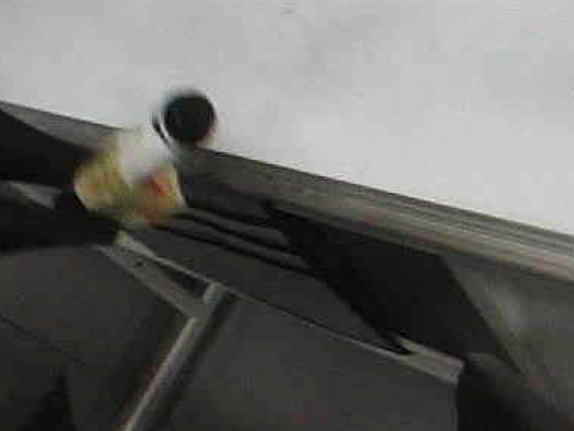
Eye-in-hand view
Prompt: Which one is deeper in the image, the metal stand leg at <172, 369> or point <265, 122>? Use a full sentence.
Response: Between point <265, 122> and the metal stand leg at <172, 369>, the more distant from the lens is the metal stand leg at <172, 369>.

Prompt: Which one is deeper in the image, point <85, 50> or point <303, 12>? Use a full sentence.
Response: Between point <303, 12> and point <85, 50>, the more distant from the lens is point <85, 50>.

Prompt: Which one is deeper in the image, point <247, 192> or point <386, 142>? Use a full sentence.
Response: Between point <386, 142> and point <247, 192>, the more distant from the lens is point <247, 192>.

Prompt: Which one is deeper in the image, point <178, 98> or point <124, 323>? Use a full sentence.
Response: Between point <124, 323> and point <178, 98>, the more distant from the lens is point <124, 323>.

